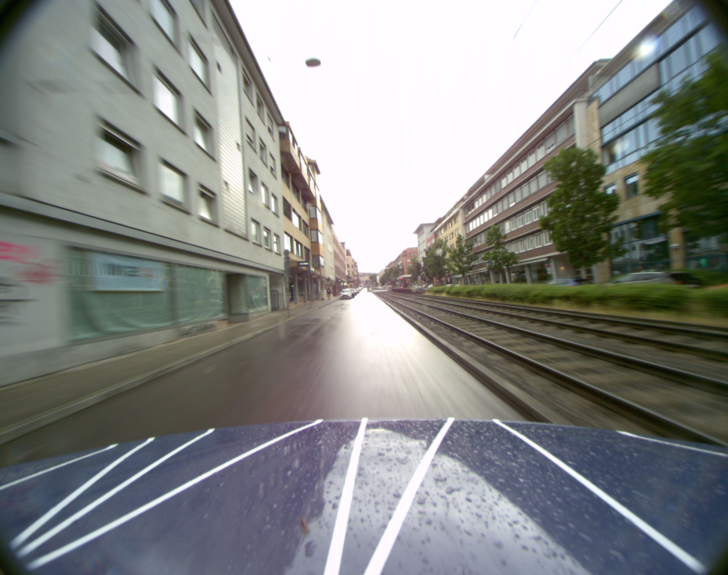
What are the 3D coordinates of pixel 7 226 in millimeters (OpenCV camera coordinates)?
(-6203, -1096, 4427)

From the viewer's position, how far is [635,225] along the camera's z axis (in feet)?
64.2

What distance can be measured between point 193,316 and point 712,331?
14554mm

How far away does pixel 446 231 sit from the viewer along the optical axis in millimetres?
63414

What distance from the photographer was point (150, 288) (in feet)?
24.1

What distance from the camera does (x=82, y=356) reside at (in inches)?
214

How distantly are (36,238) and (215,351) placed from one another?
3979 mm

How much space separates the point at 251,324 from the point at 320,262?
19.1 metres

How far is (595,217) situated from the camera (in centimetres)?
1848

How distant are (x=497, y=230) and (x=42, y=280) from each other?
1366 inches

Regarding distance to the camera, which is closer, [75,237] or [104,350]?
[75,237]

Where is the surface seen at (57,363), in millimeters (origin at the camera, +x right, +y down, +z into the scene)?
(-6048, 1441, 5028)

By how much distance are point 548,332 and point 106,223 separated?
469 inches

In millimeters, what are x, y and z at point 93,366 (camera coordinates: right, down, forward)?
(-6014, 1686, 5661)

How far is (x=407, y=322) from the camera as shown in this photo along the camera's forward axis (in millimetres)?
11193

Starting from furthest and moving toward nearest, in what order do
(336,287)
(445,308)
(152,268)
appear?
1. (336,287)
2. (445,308)
3. (152,268)

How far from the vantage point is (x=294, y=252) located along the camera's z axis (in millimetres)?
23255

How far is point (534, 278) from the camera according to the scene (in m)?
31.6

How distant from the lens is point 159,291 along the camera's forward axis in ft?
25.0

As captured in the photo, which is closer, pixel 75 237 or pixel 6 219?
pixel 6 219

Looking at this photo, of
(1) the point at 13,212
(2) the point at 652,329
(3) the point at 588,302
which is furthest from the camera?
(3) the point at 588,302

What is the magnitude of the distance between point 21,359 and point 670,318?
15.0 meters

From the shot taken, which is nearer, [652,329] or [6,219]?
[6,219]
